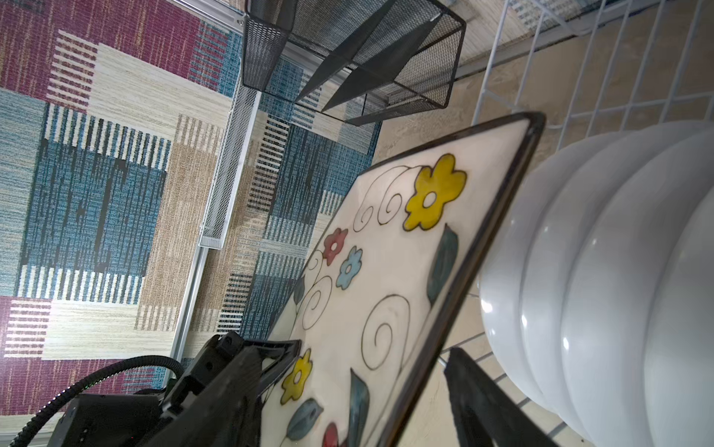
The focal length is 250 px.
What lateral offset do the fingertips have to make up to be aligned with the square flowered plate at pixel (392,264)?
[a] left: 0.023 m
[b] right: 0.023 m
b
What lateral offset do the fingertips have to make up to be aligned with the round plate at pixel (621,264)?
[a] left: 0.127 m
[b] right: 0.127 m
b
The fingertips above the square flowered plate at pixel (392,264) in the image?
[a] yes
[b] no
b
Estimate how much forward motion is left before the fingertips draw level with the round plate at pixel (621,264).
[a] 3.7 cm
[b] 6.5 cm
a
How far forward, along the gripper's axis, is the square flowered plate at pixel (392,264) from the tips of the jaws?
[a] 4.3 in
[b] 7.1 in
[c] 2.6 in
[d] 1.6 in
c
